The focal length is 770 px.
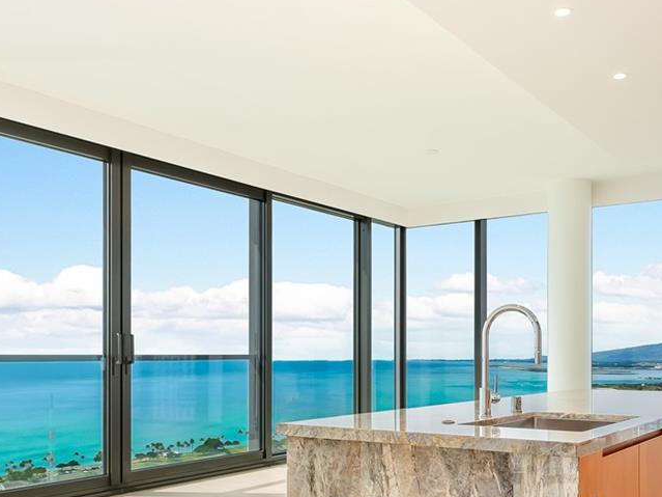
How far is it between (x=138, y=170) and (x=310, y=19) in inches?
98.5

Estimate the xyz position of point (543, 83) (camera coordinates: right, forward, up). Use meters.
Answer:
(1.21, 4.44, 0.91)

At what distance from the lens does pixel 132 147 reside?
5.79 metres

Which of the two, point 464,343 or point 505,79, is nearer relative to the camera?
point 505,79

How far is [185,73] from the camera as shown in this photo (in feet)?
15.5

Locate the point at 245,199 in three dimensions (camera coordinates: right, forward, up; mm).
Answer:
(-739, 6979, 399)

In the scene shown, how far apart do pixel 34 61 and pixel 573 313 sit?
4.77m

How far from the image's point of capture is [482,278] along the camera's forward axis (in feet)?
26.9

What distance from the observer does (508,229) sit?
26.8ft

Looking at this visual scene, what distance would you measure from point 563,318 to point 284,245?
2.67m

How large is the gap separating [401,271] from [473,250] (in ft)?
2.96

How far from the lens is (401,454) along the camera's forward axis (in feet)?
6.87

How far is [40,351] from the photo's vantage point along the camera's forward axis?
5.28 meters

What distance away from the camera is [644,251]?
7.04 meters

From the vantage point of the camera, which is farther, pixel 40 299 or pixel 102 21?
pixel 40 299

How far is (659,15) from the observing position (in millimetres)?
3572

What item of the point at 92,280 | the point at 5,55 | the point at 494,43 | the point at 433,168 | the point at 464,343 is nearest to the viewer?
the point at 494,43

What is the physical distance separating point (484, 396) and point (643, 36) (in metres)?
2.16

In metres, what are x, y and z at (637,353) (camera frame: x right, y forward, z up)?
(2.89, 7.03, -0.99)

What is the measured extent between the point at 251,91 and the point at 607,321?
4134 millimetres

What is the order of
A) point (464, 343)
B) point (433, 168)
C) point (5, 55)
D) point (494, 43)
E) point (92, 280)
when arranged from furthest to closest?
point (464, 343) → point (433, 168) → point (92, 280) → point (5, 55) → point (494, 43)

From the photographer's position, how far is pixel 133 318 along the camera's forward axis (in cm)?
582
